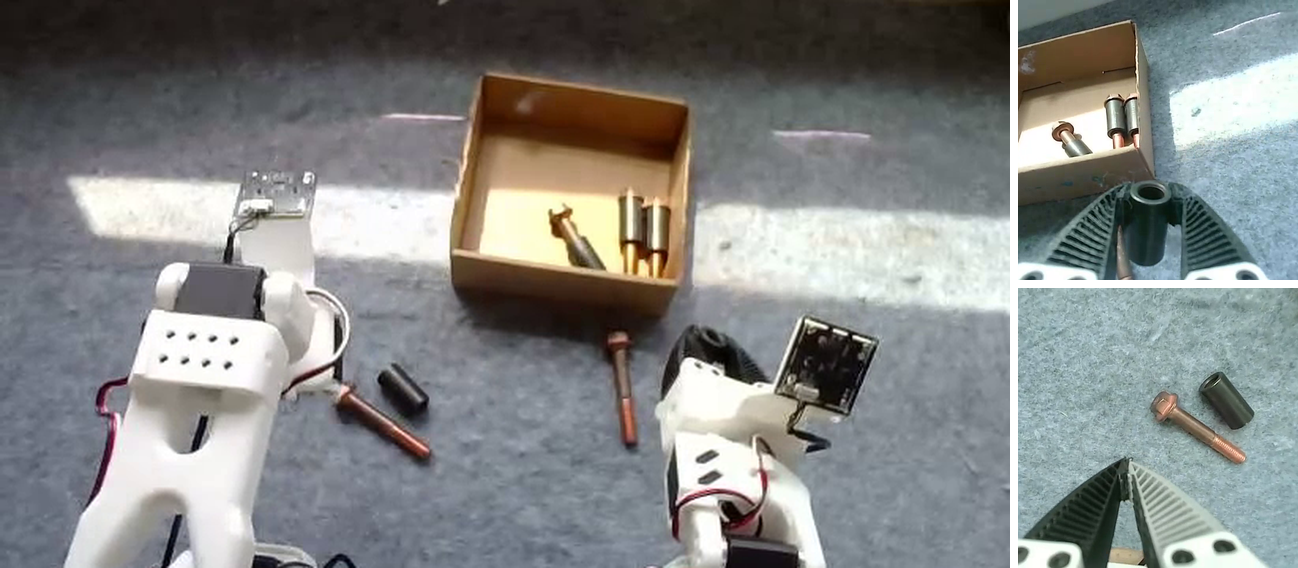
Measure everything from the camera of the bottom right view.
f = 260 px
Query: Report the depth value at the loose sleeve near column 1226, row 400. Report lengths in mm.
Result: I'd estimate 158 millimeters.
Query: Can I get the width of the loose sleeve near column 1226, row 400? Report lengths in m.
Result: 0.017 meters, roughly.
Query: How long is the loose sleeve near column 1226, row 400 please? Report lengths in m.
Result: 0.037 meters.
